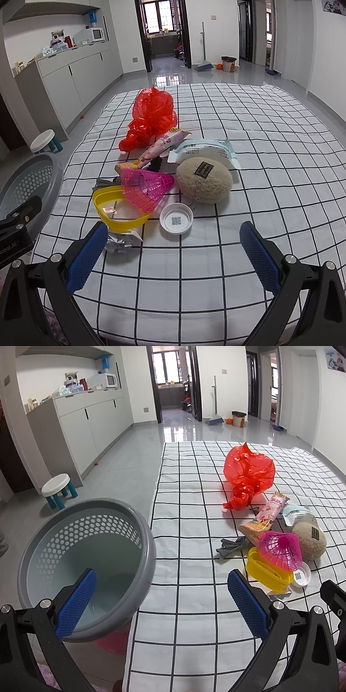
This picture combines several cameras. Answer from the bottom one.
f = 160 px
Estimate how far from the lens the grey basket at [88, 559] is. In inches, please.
14.6
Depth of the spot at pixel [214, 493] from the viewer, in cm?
32.7
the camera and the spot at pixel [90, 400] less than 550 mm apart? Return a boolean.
false
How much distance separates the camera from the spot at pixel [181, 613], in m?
0.170
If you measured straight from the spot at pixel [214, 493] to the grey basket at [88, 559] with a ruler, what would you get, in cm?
34.3
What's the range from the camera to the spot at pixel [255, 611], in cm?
6.7
